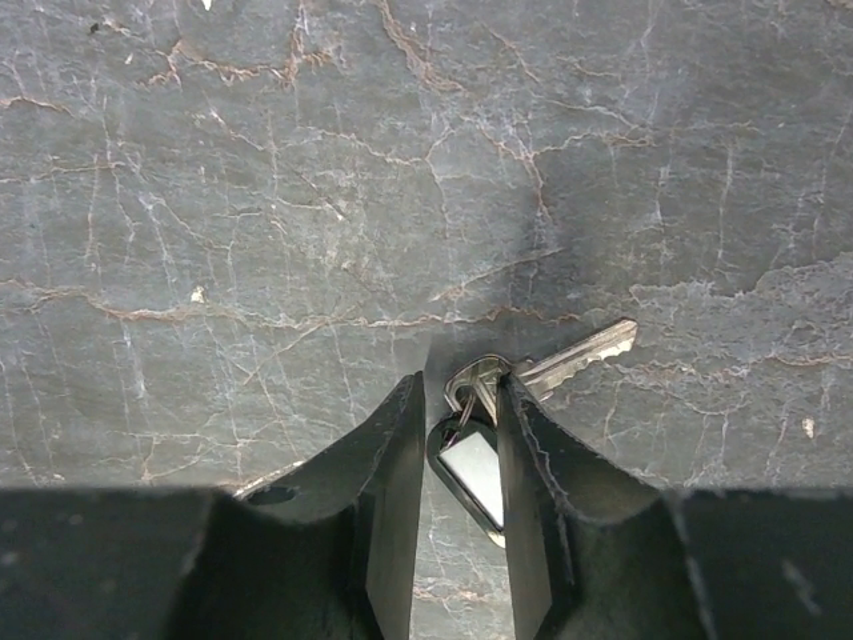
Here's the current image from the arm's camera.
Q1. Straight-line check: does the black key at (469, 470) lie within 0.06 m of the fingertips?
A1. Yes

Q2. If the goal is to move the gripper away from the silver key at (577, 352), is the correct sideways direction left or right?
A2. Left

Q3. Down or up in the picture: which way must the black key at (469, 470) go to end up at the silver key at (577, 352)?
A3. Up

